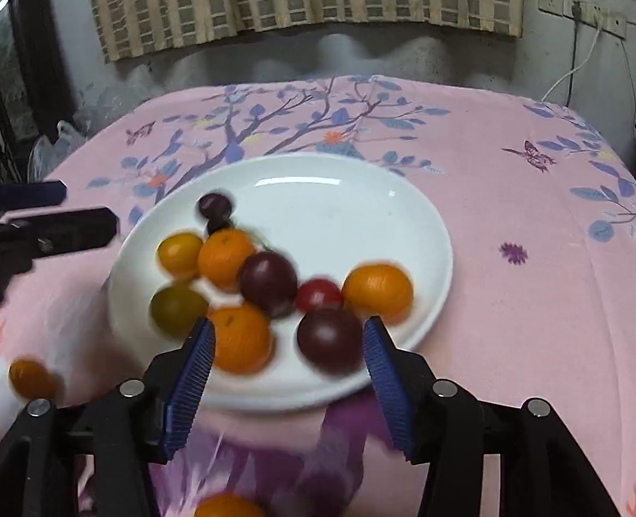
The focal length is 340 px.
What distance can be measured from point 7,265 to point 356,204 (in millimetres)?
263

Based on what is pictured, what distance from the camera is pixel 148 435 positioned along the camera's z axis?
0.062m

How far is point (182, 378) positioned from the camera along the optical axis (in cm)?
8.2

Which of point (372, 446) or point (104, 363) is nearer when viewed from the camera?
point (372, 446)

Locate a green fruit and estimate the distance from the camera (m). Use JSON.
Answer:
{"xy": [177, 308], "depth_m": 0.194}

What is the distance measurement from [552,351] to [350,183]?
0.740ft

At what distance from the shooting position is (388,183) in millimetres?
288

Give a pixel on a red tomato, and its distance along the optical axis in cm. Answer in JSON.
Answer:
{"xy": [317, 295], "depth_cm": 20.1}

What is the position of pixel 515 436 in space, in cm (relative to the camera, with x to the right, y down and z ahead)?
(5.0, 4.5, 6.5)

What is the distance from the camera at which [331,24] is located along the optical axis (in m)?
0.816

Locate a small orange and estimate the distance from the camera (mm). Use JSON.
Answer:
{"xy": [31, 378], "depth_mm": 165}

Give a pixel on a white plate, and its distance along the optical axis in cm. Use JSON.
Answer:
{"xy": [343, 206], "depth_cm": 29.8}

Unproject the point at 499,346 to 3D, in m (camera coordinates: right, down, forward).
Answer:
(0.118, 0.058, 0.191)

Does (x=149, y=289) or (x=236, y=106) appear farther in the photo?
(x=236, y=106)

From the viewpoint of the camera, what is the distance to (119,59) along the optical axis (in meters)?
0.965

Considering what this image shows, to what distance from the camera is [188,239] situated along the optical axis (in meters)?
0.238

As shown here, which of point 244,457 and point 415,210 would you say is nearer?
point 244,457

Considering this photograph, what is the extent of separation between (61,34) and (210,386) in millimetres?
1715

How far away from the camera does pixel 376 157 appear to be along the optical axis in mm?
364

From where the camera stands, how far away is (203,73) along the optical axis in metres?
1.010

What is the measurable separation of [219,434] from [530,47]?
1.117 m
